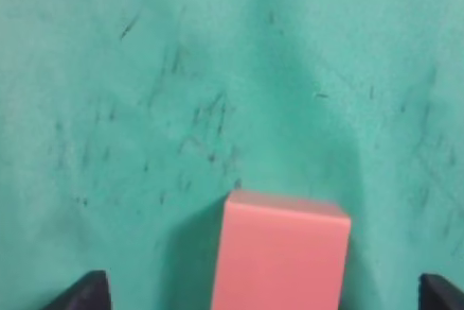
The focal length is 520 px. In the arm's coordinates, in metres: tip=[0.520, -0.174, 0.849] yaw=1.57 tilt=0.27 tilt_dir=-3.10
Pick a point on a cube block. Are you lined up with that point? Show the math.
Cube block: pixel (280, 268)
Going straight down, the gripper lands at: (261, 270)
Gap right in the picture ~ 0.004 m
Gap up in the picture ~ 0.000 m
Picture right, in the arm's axes = (cos(yaw), sin(yaw)) = (cos(1.57), sin(1.57)) = (0.001, 1.000)
Picture up, in the arm's axes = (-sin(yaw), cos(yaw)) = (-1.000, 0.001)
Move = gap right * picture right + gap up * picture up = 0.004 * (0.001, 1.000) + 0.000 * (-1.000, 0.001) = (0.000, 0.004) m
New position = tip + move = (0.520, -0.174) + (0.000, 0.004) = (0.520, -0.170) m
Length of the move = sqrt(0.000**2 + 0.004**2) = 0.004 m
Lined up (within 0.02 m)? 0.004 < 0.02, so yes
